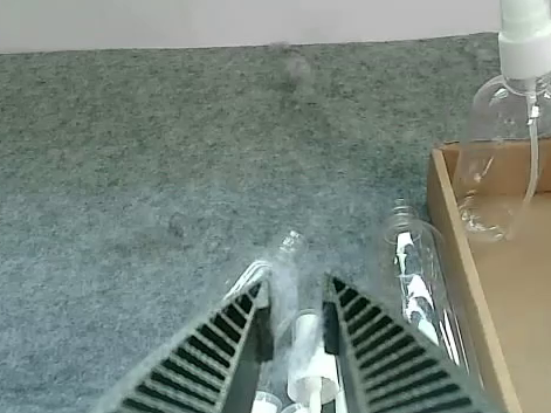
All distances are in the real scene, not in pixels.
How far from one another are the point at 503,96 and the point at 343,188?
4.66 inches

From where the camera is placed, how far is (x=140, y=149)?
0.37 metres

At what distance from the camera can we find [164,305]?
0.925 feet

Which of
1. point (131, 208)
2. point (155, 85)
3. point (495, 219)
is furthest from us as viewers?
point (155, 85)

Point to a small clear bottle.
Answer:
(280, 263)

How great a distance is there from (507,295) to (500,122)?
0.299 feet

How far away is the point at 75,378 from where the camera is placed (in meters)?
0.26

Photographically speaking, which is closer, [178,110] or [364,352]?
[364,352]

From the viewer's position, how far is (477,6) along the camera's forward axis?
0.40 m

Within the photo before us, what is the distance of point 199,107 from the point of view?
392 mm

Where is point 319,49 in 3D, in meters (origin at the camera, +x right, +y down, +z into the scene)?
(0.036, -0.127, 0.429)

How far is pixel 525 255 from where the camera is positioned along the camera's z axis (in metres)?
0.28

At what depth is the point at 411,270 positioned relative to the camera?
0.28 metres

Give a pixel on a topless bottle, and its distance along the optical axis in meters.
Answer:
(424, 287), 0.277 meters

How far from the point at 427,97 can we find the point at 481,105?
5.56 inches

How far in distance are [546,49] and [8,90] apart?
38.1 centimetres

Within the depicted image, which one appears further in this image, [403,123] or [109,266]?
[403,123]

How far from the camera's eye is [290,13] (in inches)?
16.43

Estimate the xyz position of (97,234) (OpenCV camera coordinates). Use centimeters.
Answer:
(-10.5, 1.7, 31.9)
